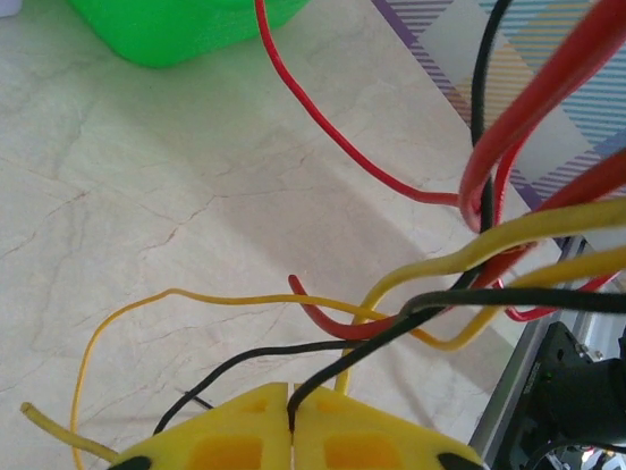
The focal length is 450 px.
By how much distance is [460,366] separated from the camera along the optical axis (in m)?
0.361

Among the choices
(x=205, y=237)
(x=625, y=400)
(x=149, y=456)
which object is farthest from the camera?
(x=625, y=400)

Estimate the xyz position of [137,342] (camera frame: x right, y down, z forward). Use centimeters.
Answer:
(-9.0, 5.5, 22.3)

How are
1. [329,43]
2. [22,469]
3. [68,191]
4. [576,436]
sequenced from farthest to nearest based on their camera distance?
[329,43] > [576,436] > [68,191] > [22,469]

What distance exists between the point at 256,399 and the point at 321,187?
11.32 inches

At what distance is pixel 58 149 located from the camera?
245 millimetres

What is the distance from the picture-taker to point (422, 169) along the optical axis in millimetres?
465

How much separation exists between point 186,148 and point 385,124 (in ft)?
0.774

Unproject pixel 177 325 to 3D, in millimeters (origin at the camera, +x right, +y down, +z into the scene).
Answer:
(-74, 49, 240)

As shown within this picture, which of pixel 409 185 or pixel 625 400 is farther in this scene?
pixel 409 185

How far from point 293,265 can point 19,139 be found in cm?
18.0

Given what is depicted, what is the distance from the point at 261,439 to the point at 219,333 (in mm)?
191

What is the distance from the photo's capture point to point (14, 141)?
0.232m

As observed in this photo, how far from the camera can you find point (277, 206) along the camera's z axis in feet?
1.062

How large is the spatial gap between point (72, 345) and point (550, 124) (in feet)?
2.015

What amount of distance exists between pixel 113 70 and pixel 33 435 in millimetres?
226

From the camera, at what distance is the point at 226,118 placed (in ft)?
1.094

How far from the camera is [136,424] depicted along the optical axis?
0.206m

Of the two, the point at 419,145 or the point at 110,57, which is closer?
the point at 110,57

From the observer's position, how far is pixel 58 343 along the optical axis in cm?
20.2

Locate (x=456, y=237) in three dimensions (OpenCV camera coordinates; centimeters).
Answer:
(14.0, 0.3, 44.4)

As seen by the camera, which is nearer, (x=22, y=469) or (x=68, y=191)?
(x=22, y=469)

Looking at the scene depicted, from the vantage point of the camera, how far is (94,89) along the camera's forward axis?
0.276m
